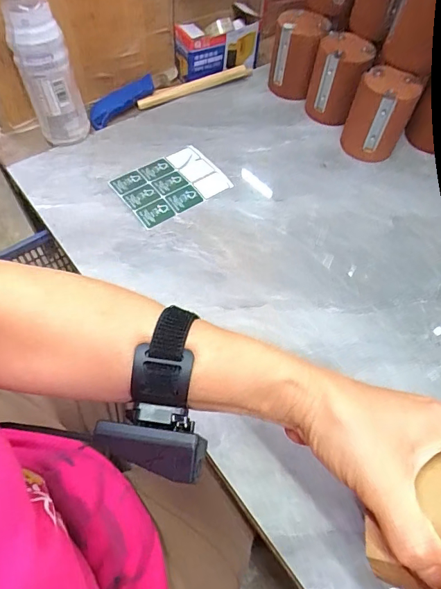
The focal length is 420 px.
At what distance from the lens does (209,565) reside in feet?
1.361

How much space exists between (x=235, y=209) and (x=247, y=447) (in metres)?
0.301

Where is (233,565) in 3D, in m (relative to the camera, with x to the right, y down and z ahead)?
(0.013, 0.279, 0.429)

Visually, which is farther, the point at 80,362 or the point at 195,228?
the point at 195,228

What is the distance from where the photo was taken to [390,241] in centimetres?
53.4

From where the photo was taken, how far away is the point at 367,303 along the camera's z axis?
47.8 centimetres

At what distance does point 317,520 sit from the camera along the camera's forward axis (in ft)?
1.175

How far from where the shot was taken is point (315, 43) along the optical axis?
603mm

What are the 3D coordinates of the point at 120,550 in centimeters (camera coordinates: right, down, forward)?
(-8.1, 20.8, 33.8)

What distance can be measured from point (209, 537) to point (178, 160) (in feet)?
1.546

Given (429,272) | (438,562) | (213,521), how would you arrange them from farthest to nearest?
(429,272) → (213,521) → (438,562)

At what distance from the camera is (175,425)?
0.266 m

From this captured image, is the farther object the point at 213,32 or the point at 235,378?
the point at 213,32

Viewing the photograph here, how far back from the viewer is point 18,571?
6.85 inches

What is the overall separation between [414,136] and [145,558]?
643 mm

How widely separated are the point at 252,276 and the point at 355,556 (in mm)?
288

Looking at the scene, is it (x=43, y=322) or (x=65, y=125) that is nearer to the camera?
(x=43, y=322)

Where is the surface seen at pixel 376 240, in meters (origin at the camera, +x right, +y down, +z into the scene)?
(0.199, -0.069, 0.533)

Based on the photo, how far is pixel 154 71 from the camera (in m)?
0.696

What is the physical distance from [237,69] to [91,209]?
1.203ft

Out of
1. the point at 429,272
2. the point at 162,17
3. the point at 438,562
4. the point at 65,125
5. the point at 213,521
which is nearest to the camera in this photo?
the point at 438,562

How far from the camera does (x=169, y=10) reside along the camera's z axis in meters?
0.636

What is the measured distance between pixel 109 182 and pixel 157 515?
1.349 ft
